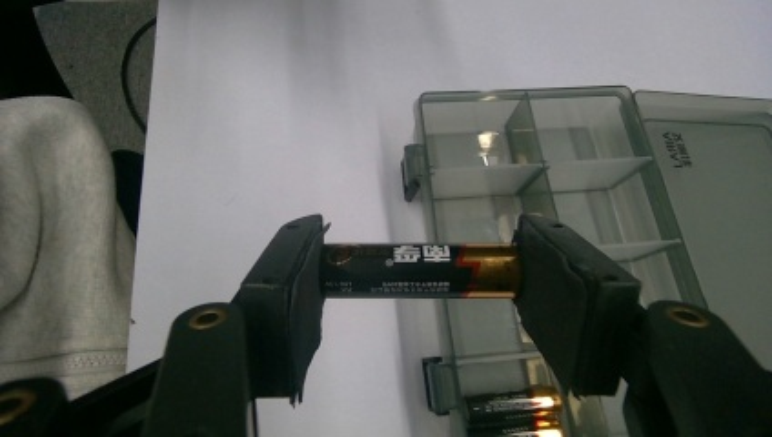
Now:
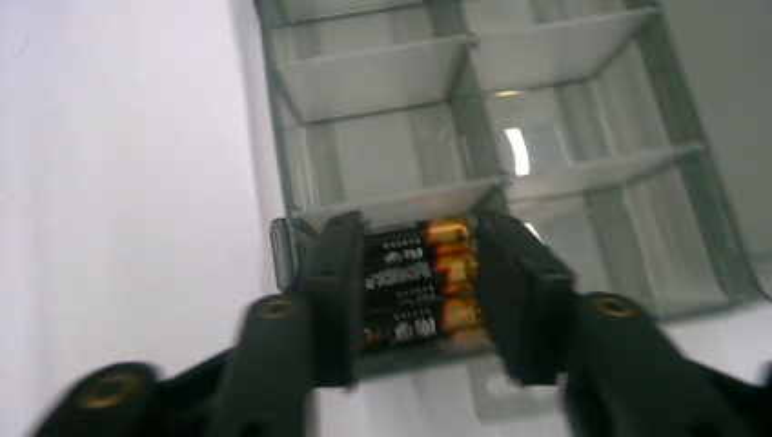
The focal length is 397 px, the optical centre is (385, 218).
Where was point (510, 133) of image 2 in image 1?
hidden
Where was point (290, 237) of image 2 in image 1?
[454, 377]
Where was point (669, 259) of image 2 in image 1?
hidden
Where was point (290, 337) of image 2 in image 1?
on the gripper
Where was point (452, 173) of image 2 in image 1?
hidden
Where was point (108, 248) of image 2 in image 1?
hidden
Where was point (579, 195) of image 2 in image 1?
hidden
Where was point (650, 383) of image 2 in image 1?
on the gripper
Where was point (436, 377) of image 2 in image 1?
out of view
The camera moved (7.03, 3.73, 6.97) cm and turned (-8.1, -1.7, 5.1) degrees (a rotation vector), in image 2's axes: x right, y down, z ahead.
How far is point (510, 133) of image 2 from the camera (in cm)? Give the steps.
Match in image 1: hidden, so can't triangulate
Depth by eye ≈ 16.5 cm
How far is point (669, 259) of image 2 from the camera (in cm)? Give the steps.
Match in image 1: hidden, so can't triangulate
Depth by eye ≈ 15.4 cm
